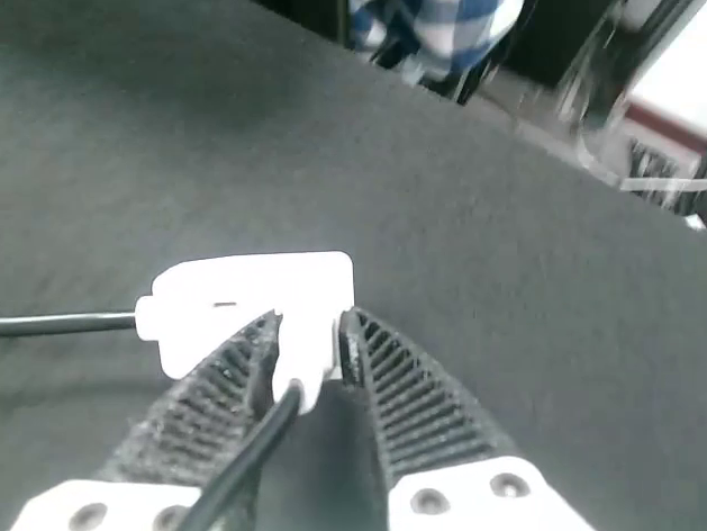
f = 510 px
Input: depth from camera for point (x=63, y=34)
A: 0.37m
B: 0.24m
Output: B
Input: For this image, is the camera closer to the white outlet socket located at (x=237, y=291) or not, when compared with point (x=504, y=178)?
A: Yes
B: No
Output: A
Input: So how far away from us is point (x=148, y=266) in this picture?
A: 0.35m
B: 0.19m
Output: B
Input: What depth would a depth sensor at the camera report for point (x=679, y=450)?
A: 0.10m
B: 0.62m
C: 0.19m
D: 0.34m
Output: C
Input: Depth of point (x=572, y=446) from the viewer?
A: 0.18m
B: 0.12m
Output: A
